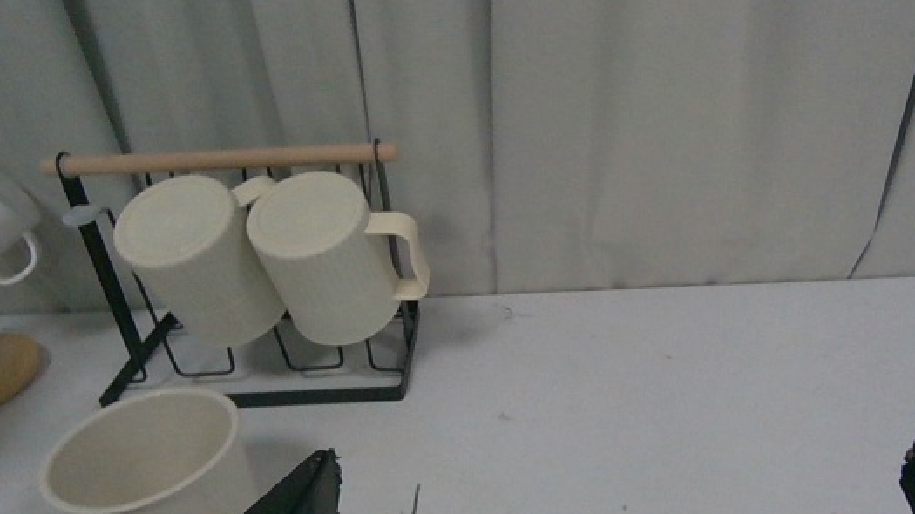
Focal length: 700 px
To get the tool pointing straight at the cup near (155,462), which way do I go and by how much? Measure in inches.
Answer: 9.2 inches left and 8.6 inches down.
Distance the end effector must still advance to draw even with the cup near (155,462)? Measure in inches.
Answer: Around 9.0 inches forward.
